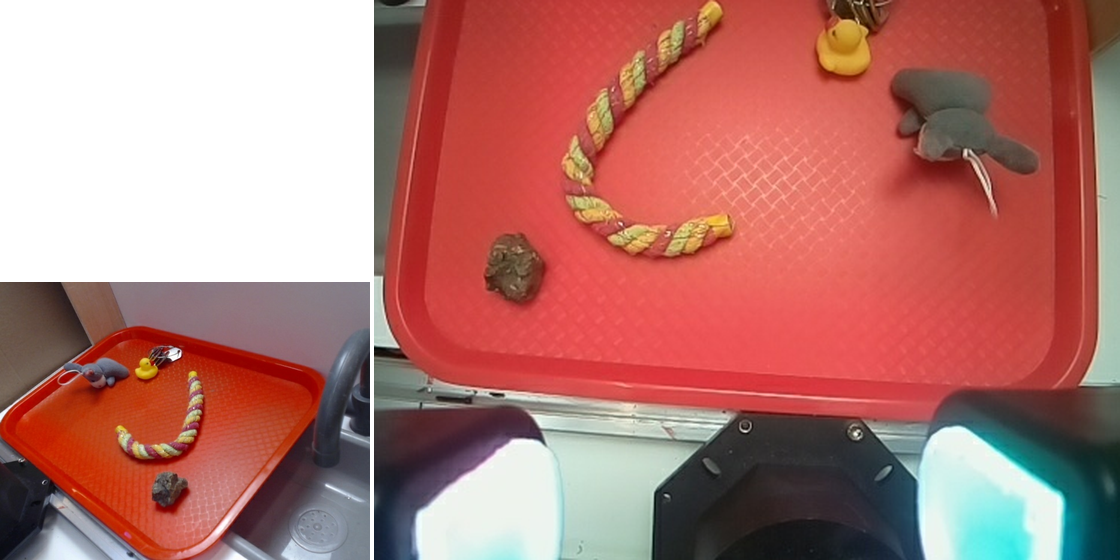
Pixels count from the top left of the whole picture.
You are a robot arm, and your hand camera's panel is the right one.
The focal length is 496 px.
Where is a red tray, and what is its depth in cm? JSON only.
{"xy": [762, 343], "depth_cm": 29.3}
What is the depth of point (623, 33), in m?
0.315
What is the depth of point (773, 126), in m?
0.306
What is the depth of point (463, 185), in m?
0.310
